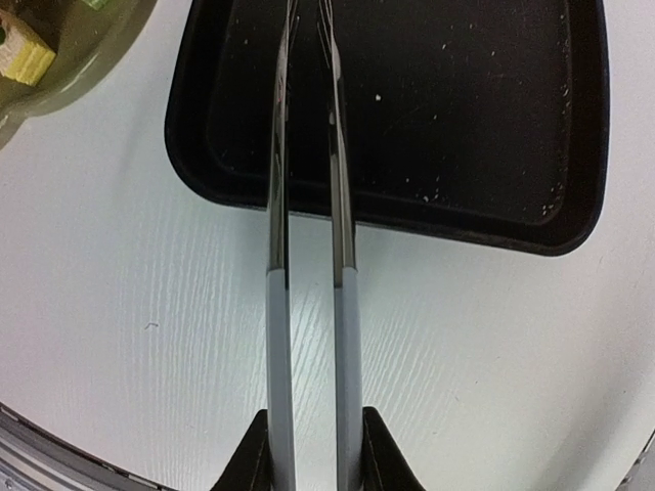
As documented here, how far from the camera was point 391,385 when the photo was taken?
0.646 ft

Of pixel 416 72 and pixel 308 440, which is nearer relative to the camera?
pixel 416 72

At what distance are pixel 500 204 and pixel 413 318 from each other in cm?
8.2

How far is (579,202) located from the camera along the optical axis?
0.541 feet

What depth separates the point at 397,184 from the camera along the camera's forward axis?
0.18 metres

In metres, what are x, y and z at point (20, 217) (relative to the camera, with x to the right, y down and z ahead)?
(-0.209, -0.020, 0.183)

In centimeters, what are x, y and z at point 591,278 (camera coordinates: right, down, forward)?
(18.1, 2.2, 18.7)

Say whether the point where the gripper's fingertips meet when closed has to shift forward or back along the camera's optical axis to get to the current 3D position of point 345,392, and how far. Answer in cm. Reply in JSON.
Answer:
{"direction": "back", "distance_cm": 2.0}

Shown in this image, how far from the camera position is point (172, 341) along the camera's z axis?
0.19 m

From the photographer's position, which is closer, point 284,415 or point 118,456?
point 284,415

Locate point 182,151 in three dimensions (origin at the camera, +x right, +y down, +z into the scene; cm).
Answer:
(-7.0, -4.8, 16.6)

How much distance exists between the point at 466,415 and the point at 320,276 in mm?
137

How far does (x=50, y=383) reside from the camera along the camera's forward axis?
20.2 centimetres

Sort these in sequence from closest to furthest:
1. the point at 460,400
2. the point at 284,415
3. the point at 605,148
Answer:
the point at 284,415, the point at 605,148, the point at 460,400

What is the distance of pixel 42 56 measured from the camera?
15.2 centimetres

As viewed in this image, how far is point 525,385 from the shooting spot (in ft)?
0.65

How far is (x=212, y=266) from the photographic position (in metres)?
0.19

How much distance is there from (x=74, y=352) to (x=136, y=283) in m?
0.08

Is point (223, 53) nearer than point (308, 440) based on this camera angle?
Yes

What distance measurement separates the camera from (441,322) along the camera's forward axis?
19.1 centimetres

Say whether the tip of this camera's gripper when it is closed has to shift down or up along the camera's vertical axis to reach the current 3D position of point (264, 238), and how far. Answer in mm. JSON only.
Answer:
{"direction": "up", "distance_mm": 56}

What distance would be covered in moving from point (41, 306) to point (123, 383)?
8.2 centimetres

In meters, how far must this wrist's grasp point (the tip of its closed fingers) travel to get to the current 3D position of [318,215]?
0.10

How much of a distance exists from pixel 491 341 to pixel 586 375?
0.333 ft

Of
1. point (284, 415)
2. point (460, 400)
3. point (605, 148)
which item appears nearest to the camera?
point (284, 415)

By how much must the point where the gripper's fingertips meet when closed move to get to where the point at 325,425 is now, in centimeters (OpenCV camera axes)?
(0.4, 6.0, 10.8)

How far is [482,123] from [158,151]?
0.595 ft
